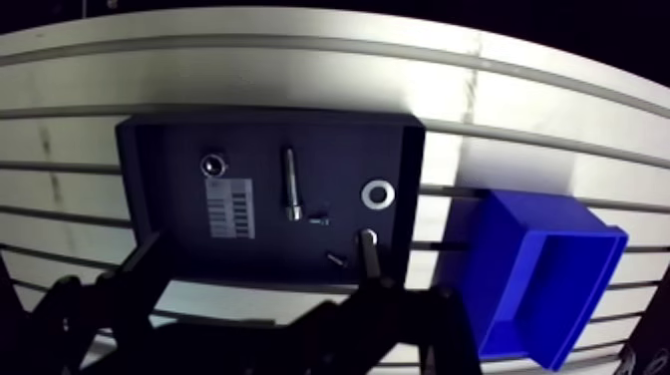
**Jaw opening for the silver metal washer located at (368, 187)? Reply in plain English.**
My estimate is 2.4 cm.

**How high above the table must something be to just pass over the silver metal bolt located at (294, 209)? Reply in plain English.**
Its top is 2.1 cm up.

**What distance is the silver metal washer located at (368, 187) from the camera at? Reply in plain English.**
The silver metal washer located at (368, 187) sits about 27.4 cm away.

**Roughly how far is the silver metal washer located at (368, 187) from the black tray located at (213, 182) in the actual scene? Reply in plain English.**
Straight line: 11.3 cm.

